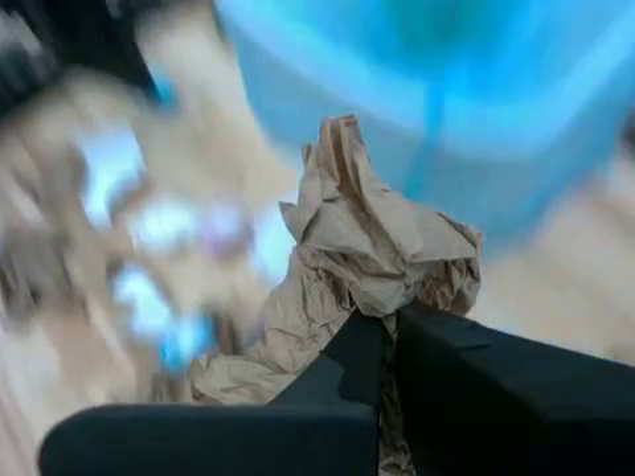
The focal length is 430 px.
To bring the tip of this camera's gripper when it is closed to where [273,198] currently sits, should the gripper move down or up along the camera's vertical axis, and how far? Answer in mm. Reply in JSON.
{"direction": "up", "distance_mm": 63}

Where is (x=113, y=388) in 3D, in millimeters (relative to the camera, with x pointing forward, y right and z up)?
(432, -202, -149)

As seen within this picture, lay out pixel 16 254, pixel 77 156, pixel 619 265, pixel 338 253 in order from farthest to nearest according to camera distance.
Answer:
pixel 77 156, pixel 16 254, pixel 619 265, pixel 338 253

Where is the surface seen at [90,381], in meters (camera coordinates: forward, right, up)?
(0.437, -0.227, -0.144)

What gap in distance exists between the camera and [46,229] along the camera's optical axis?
492mm

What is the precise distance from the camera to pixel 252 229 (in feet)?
1.531

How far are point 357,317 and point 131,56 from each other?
43.0 centimetres

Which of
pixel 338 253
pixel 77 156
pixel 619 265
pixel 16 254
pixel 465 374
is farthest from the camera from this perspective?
pixel 77 156

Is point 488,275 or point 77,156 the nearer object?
point 488,275

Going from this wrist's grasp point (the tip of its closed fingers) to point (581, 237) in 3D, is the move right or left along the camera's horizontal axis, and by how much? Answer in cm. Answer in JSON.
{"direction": "right", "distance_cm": 25.2}

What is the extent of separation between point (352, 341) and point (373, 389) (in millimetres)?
17

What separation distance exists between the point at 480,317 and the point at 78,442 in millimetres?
415

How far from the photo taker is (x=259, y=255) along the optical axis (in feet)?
1.475

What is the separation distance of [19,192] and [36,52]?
0.191 metres

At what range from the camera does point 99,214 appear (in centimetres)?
49.7

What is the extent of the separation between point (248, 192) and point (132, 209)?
135mm

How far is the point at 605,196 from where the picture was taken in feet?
1.407

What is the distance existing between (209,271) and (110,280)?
10.9cm

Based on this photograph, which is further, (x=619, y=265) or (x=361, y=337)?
(x=619, y=265)

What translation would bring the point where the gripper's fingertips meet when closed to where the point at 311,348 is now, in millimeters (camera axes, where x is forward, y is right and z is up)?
(6, -18, -10)

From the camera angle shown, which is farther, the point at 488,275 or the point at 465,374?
the point at 488,275

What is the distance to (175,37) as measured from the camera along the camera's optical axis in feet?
1.920

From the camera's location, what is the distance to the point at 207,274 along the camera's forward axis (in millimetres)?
461

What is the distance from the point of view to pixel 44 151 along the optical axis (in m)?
0.545

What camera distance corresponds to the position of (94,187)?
50.7 cm

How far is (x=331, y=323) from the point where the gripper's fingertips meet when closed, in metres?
0.013

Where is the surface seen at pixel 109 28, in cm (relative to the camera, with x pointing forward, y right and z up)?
(41.4, -19.7, 19.9)
